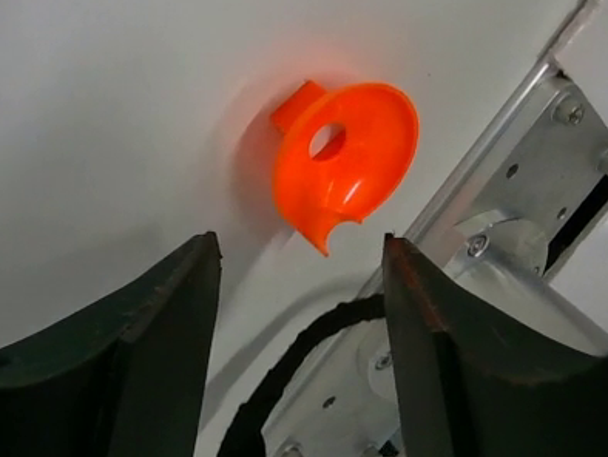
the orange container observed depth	6.9 inches.
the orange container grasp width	1.7 inches.
